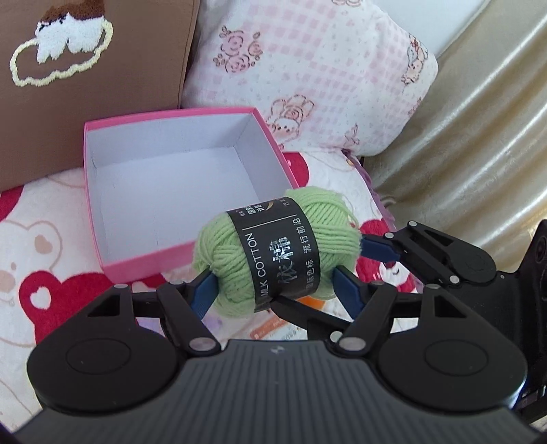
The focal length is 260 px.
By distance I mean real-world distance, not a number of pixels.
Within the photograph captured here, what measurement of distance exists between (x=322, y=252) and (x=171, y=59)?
0.324m

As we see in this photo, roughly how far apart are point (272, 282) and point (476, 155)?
0.826 meters

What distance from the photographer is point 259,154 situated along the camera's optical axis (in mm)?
438

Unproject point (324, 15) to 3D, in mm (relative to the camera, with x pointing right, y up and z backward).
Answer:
(79, 315, -317)

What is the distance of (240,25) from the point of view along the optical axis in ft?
0.966

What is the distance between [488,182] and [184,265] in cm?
83.6

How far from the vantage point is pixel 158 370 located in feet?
0.156

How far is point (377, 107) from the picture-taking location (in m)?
0.555

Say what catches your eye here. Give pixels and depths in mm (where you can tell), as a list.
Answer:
- bedspread [41, 239]
- open pink box [109, 270]: 222 mm

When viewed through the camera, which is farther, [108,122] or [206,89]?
[206,89]

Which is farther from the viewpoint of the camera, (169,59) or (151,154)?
(151,154)

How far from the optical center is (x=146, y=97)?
1.004 ft

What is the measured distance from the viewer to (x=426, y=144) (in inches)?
30.00

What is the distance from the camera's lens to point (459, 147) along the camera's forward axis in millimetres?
680

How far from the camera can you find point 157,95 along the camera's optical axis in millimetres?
315

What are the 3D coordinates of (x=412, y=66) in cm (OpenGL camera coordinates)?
(33.2, 35.1, -48.2)

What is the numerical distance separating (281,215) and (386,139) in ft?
2.158
